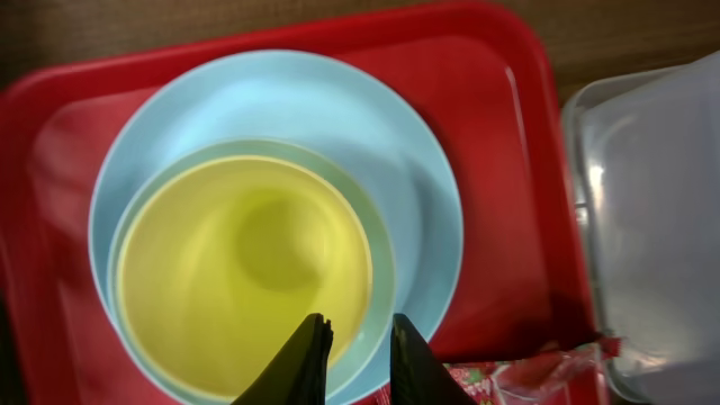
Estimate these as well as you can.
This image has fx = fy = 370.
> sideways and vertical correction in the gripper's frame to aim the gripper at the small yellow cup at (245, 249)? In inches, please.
left by 2.2 in, down by 1.0 in
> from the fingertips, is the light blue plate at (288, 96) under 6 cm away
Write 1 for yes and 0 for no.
0
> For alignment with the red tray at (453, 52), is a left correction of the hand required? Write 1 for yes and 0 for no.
0
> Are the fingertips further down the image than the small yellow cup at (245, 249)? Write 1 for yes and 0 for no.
1
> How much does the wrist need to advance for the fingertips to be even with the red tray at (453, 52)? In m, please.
0.156 m
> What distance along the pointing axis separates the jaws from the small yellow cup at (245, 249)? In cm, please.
7.8 cm
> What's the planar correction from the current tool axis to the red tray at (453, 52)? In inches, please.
right by 2.1 in, up by 2.3 in
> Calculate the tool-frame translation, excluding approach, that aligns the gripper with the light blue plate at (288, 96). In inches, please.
left by 1.5 in, up by 1.5 in
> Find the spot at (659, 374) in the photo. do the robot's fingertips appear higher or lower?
higher
